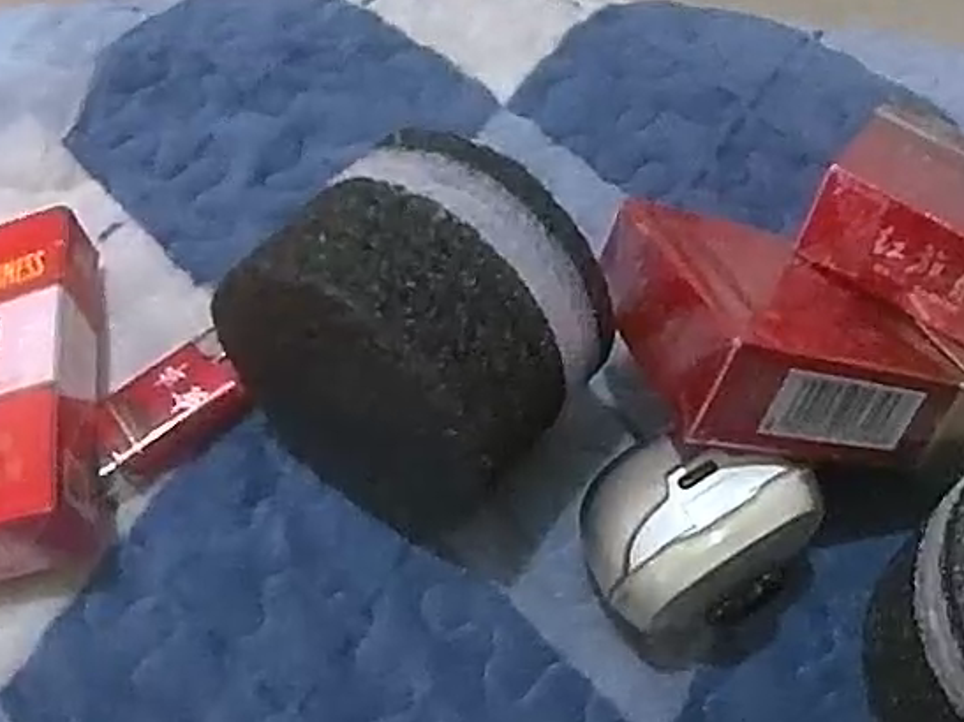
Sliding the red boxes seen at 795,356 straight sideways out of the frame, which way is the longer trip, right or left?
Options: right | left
left
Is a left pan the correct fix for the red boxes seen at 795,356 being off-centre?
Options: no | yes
no
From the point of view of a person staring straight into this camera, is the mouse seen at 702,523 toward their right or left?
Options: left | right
left
